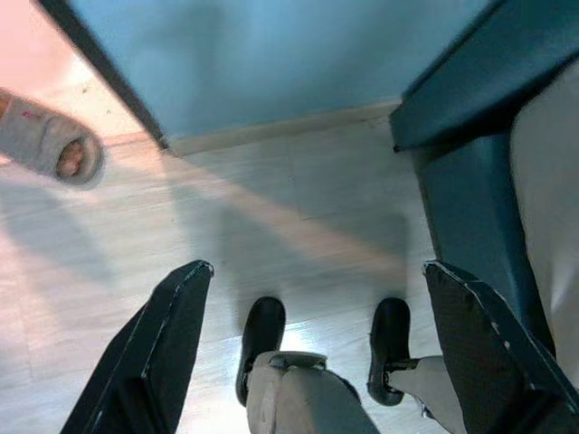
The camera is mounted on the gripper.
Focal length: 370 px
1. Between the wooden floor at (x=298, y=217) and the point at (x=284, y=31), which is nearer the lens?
Going with the point at (x=284, y=31).
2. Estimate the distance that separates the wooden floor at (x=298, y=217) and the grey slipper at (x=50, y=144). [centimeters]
roughly 43.8 centimeters
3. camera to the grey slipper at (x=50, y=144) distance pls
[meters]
The grey slipper at (x=50, y=144) sits about 0.602 meters away.
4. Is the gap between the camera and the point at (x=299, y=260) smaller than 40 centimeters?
No
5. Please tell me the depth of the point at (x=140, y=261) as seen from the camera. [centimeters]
The point at (x=140, y=261) sits about 65.7 centimeters away.
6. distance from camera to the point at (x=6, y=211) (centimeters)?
Depth: 62.5 centimeters.
